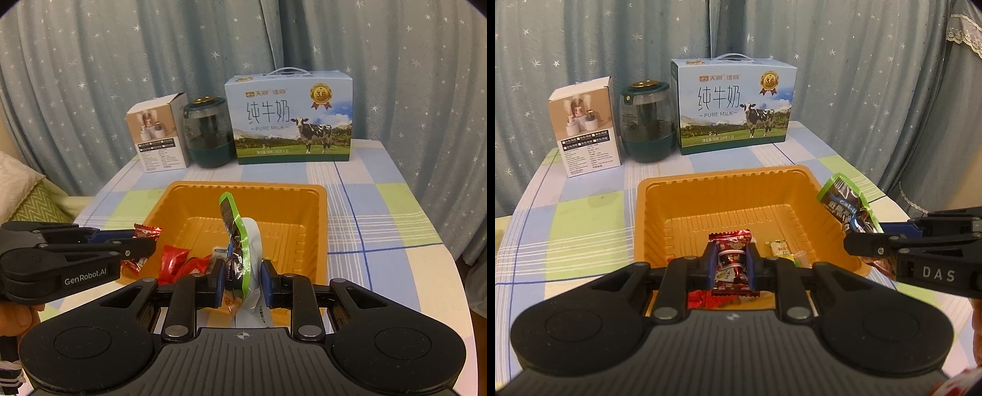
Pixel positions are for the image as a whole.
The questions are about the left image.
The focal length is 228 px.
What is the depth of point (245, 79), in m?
0.437
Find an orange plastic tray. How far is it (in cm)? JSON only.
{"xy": [307, 201], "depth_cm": 34.2}
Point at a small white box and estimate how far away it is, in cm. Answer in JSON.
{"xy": [159, 133], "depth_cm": 52.7}
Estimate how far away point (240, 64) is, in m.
0.522
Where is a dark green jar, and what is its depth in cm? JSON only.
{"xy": [208, 133], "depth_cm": 50.0}
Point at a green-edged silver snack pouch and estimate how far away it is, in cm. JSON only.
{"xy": [241, 244], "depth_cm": 13.8}
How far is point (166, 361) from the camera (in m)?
0.044
